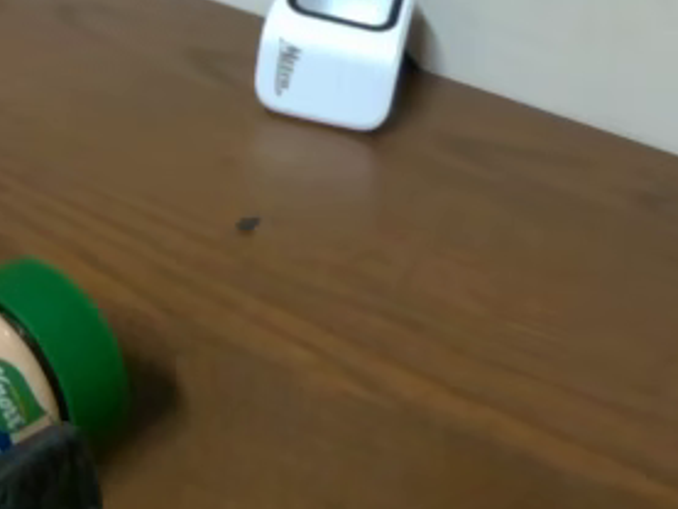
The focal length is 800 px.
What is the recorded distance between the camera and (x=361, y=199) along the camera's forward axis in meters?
0.46

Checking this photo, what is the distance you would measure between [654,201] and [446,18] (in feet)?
0.69

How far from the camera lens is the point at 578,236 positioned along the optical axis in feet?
1.49

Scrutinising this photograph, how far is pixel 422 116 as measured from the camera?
1.809 feet

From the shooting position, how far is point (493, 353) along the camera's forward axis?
0.36 metres

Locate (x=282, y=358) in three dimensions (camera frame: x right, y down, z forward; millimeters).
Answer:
(-22, 43, 348)

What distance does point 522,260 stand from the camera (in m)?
0.43

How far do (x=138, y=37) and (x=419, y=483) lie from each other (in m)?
0.41

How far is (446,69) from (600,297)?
268 millimetres

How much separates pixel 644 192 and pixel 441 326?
220 millimetres

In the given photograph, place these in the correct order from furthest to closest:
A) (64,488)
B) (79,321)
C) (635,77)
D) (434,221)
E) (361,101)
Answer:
(635,77)
(361,101)
(434,221)
(79,321)
(64,488)

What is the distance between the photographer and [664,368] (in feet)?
1.21

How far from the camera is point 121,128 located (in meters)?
0.48

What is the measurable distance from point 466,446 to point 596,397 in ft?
0.23

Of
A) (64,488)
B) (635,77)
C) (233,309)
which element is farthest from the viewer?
(635,77)

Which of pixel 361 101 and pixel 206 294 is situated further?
pixel 361 101

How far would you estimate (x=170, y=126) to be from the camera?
1.612 feet

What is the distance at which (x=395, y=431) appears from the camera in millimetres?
322

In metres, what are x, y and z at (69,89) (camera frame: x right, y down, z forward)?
(-0.159, -0.101, 0.510)

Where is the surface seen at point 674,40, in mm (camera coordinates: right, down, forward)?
(237, -151, 523)

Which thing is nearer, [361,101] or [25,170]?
[25,170]

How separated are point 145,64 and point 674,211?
364 millimetres

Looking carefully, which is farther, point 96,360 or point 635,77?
point 635,77
